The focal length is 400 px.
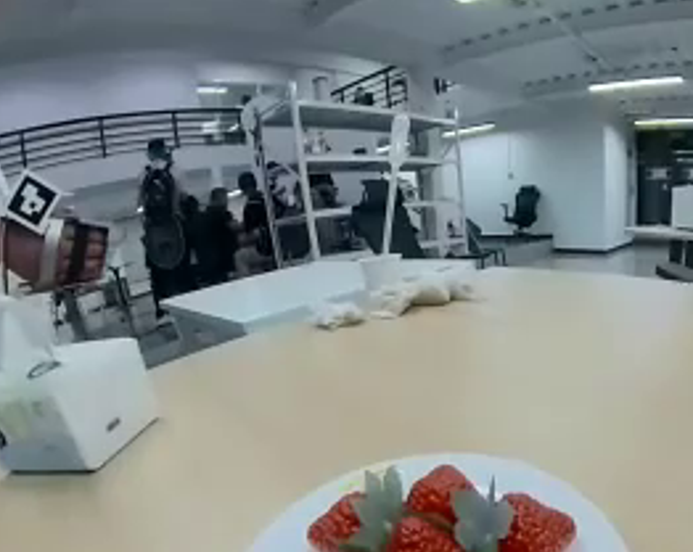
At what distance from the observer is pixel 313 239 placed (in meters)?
3.231

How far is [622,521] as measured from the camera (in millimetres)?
117

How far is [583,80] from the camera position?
4.820 m

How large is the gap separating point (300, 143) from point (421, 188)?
1.906m

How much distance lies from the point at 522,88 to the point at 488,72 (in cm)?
71.3

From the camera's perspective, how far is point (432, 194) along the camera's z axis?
458.1 cm

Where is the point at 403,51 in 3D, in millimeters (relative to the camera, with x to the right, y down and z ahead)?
(497, -2467, 4377)

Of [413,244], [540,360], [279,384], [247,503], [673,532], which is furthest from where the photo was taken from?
[413,244]

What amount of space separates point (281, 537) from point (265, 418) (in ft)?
0.523

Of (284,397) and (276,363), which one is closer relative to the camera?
(284,397)

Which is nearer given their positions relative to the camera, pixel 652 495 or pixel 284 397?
pixel 652 495

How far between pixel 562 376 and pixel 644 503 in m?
0.152

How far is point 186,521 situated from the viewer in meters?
0.192

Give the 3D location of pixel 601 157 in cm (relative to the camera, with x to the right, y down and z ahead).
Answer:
(325.9, -181.1, 482.1)

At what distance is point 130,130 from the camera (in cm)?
631.2

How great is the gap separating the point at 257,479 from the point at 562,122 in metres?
6.171

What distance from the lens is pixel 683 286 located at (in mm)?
496

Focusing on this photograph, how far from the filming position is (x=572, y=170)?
5068mm

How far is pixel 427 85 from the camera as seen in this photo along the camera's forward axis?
4.595 meters

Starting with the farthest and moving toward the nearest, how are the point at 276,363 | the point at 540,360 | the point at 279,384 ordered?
the point at 276,363 > the point at 279,384 > the point at 540,360

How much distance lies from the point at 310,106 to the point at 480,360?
125.67 inches

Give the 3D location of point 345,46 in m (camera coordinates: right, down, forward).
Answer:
(-0.102, -2.280, 4.047)

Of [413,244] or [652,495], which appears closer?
[652,495]
